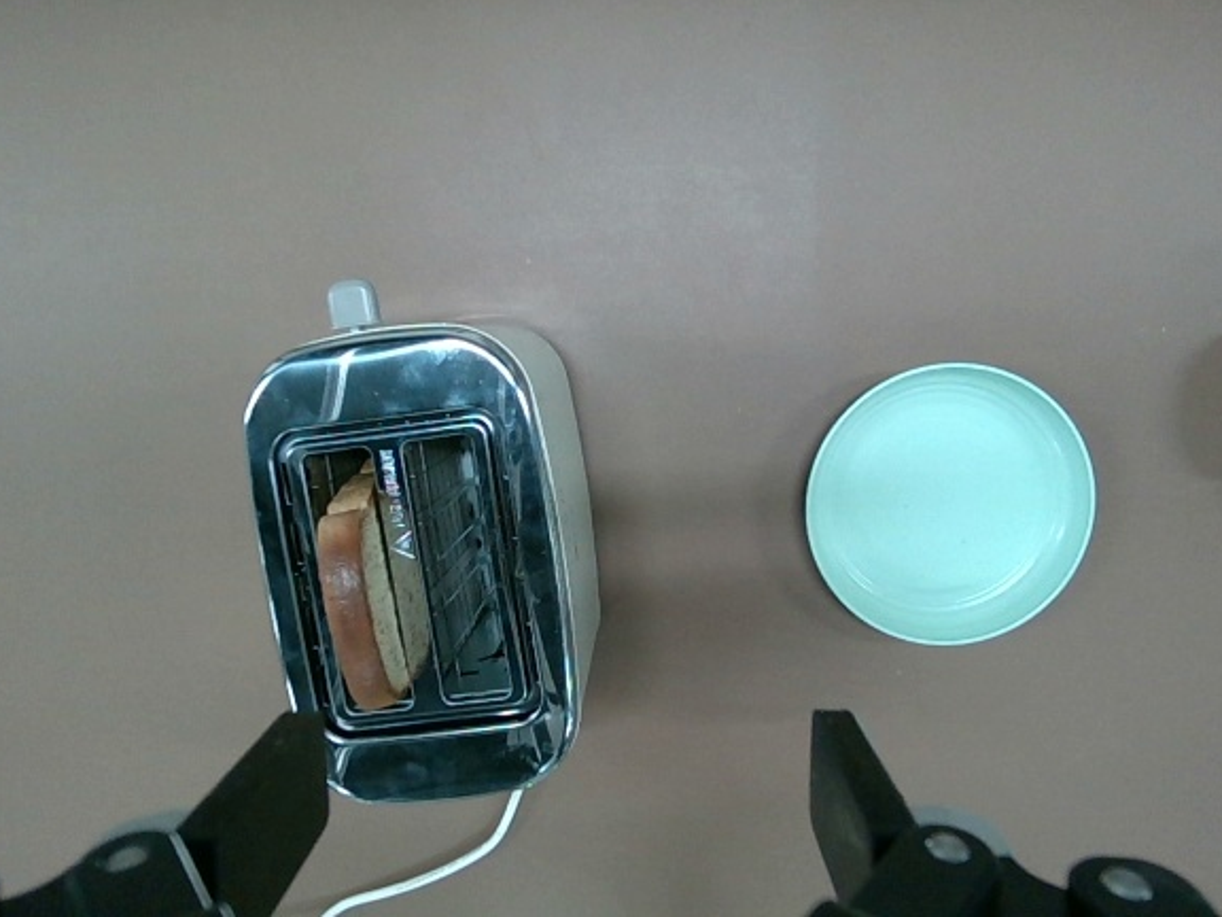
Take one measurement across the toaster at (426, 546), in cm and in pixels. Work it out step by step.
True size ≈ 24.5 cm
Edge pixels: (400, 326), (456, 794)
Apparent size = √((456 - 400)² + (794 - 326)²) = 471 px
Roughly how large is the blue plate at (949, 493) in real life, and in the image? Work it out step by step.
True size ≈ 19.8 cm
Edge pixels: (807, 504), (1093, 504)
Apparent size = 1093 - 807 = 286 px
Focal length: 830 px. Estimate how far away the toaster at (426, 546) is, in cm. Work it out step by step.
Distance from the camera = focal length · true size / apparent size = 830 · 24.5 / 471 = 43.2 cm
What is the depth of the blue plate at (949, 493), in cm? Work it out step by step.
Distance from the camera = focal length · true size / apparent size = 830 · 19.8 / 286 = 57.5 cm
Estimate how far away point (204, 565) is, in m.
0.613
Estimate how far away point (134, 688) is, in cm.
62.7
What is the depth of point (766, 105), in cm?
56.0
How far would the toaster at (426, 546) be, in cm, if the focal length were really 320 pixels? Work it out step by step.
Distance from the camera = focal length · true size / apparent size = 320 · 24.5 / 471 = 16.6 cm
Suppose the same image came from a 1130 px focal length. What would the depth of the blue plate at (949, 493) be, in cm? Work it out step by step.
Distance from the camera = focal length · true size / apparent size = 1130 · 19.8 / 286 = 78.2 cm
